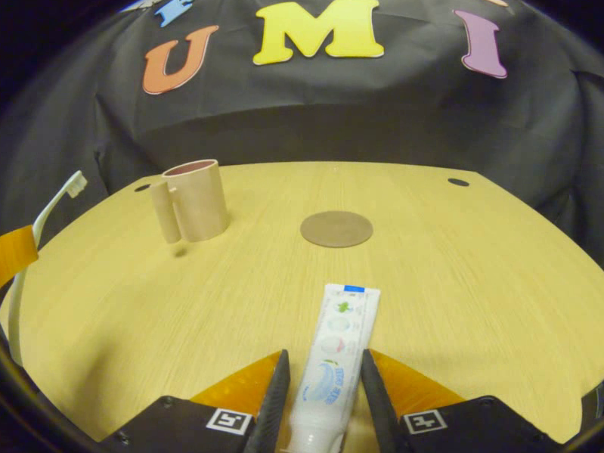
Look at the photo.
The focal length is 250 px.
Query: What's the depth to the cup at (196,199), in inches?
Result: 11.2 inches
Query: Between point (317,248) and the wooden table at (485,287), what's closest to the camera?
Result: the wooden table at (485,287)
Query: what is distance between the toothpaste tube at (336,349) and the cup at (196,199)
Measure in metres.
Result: 0.251 metres
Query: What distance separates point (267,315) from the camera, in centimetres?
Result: 19.3 centimetres
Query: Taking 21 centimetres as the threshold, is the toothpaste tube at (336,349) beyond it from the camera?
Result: no
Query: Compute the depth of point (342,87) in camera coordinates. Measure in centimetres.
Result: 53.8 centimetres
